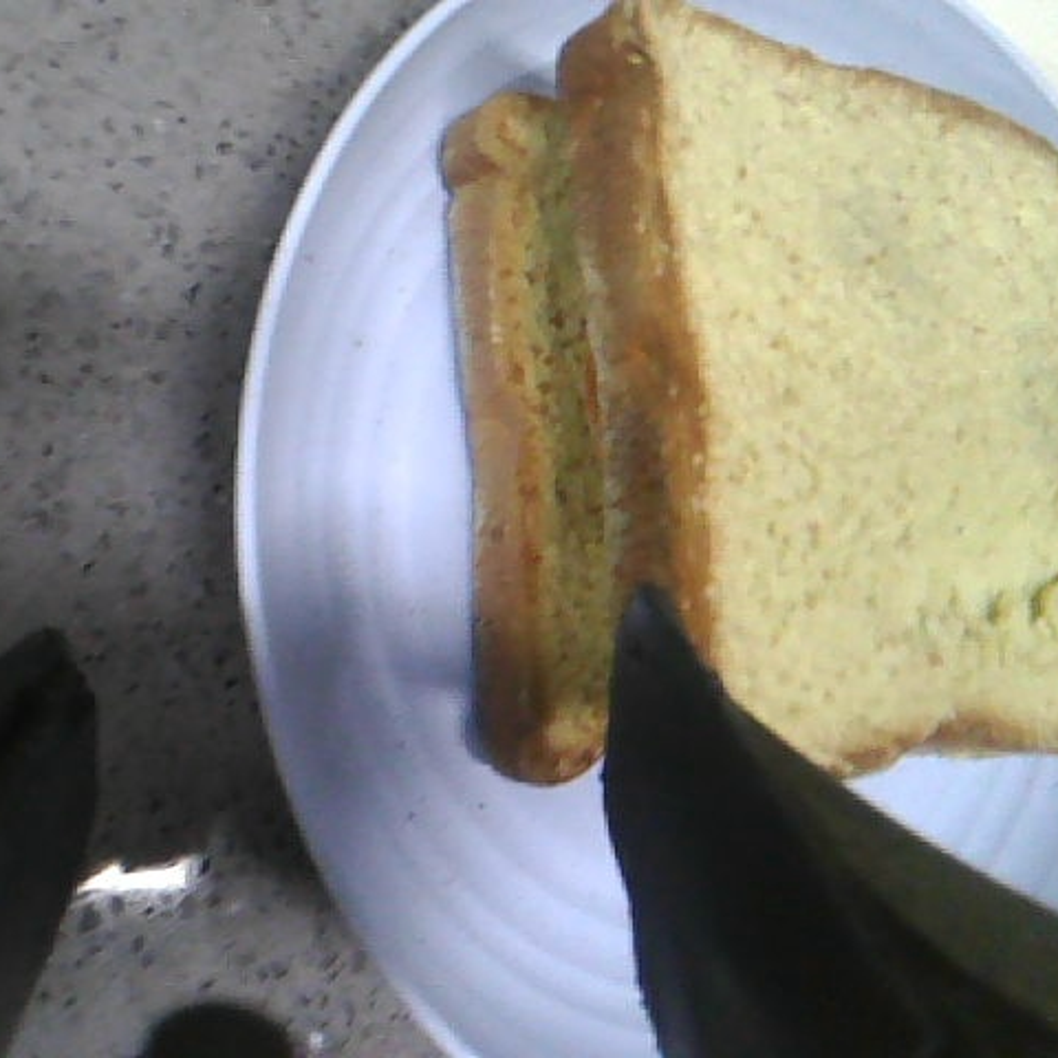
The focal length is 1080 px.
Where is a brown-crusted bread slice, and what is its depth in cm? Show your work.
Pixel: (834, 254)
Edge pixels: (813, 55), (886, 761)
Size in pixels = √((886 - 813)² + (761 - 55)²) = 710 px
Actual size ≈ 11.0 cm
Depth = focal length · actual size / size in pixels = 1080 · 11.0 / 710 = 16.7 cm
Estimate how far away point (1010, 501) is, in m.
0.17
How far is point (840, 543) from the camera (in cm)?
15.4
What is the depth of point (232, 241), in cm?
19.3
